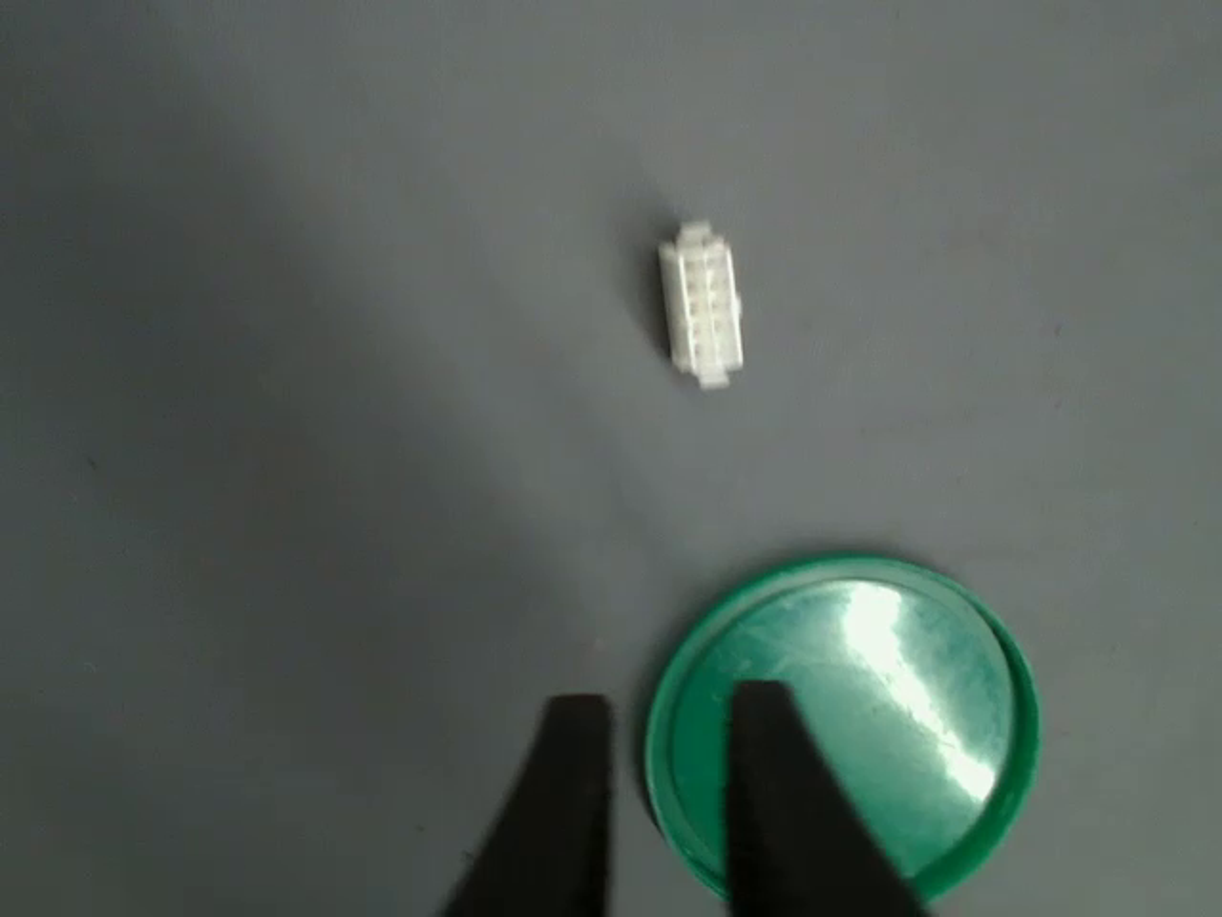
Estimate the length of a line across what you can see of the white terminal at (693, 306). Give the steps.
Real size: about 1.4 cm
Edge pixels: (665, 310), (739, 300)
Apparent size = sqrt((739 - 665)^2 + (310 - 300)^2) = 75 px
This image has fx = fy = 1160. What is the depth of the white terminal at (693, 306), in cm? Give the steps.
Distance = focal length * real size / apparent size = 1160 * 1.4 / 75 = 21.7 cm
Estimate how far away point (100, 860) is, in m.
0.254
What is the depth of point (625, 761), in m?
0.255
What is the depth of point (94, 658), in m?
0.245
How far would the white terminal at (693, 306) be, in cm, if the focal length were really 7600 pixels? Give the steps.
Distance = focal length * real size / apparent size = 7600 * 1.4 / 75 = 141.9 cm
